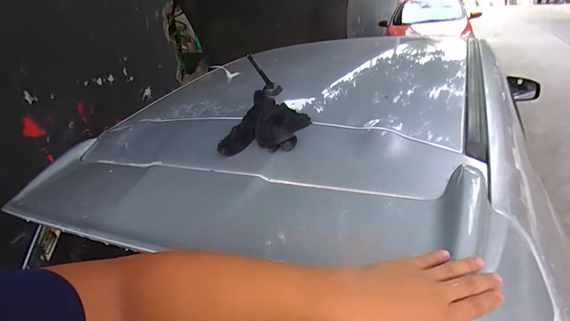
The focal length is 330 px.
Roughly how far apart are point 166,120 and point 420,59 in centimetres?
188.8

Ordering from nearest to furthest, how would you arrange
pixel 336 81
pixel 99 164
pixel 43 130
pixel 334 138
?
1. pixel 334 138
2. pixel 99 164
3. pixel 43 130
4. pixel 336 81

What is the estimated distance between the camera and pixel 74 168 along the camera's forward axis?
0.798m

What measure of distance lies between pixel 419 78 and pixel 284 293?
2.085 meters

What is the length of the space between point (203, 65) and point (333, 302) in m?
2.627

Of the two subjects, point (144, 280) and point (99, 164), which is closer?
point (144, 280)

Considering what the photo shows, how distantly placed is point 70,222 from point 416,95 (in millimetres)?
1948

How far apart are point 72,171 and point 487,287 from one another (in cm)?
86.2

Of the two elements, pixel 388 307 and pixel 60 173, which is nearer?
pixel 388 307

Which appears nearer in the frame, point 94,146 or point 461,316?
point 461,316

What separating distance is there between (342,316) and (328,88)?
1785 mm

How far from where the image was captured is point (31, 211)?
645 millimetres

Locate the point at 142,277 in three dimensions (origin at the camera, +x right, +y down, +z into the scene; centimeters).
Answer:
(-14.0, 11.5, 32.1)

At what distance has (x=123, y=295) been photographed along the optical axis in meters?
0.316

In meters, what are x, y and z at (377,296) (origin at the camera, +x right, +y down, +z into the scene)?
(0.091, 0.132, 0.319)

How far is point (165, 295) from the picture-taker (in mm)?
325

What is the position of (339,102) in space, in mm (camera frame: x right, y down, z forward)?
(336, -358, 2017)

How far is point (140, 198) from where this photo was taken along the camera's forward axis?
0.648 metres

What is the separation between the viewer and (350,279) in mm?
323

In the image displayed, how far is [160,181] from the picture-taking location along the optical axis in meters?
0.640

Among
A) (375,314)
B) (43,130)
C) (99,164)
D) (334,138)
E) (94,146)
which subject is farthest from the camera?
(43,130)

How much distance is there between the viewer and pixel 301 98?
185.1 cm

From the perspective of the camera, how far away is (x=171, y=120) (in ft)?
2.787
